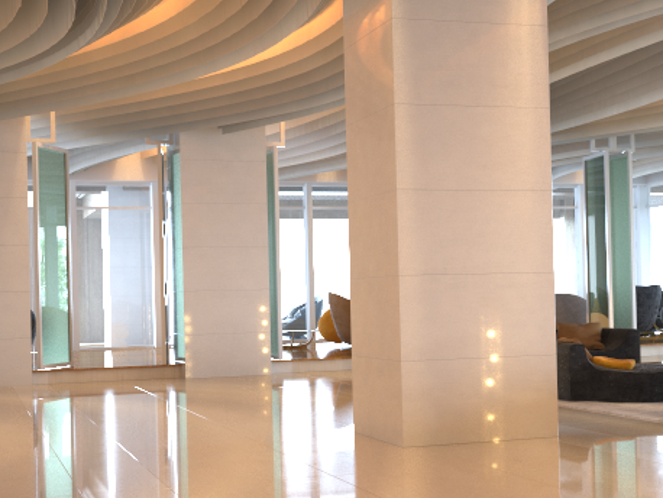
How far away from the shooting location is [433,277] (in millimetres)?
9390

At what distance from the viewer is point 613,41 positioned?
12994mm

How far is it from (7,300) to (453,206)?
1029 cm

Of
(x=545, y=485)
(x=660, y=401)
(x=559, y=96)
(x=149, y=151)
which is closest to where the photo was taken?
(x=545, y=485)

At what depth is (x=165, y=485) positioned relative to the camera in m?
7.76

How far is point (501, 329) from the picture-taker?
9.51 metres

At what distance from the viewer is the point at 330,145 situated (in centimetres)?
2118

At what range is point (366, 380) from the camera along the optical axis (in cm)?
1009

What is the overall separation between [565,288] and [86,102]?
15417 millimetres

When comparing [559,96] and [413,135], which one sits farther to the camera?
[559,96]

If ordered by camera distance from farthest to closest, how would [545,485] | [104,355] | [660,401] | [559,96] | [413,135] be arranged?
[104,355] > [559,96] > [660,401] > [413,135] > [545,485]

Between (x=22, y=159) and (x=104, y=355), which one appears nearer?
(x=22, y=159)

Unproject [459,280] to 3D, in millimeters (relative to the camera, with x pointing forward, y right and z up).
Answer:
(9442, 948, -230)

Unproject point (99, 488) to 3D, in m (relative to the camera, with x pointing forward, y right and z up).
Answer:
(7.75, -1.38, -1.43)

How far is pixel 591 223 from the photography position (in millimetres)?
21473

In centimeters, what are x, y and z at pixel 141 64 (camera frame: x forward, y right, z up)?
(1448, -209, 204)

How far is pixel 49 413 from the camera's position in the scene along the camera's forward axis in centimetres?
1330

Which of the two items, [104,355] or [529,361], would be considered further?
[104,355]

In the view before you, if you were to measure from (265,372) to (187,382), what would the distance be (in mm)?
1591

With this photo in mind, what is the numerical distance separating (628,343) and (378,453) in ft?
27.6

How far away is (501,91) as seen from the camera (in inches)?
378

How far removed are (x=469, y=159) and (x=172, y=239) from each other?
411 inches

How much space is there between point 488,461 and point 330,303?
45.7 feet
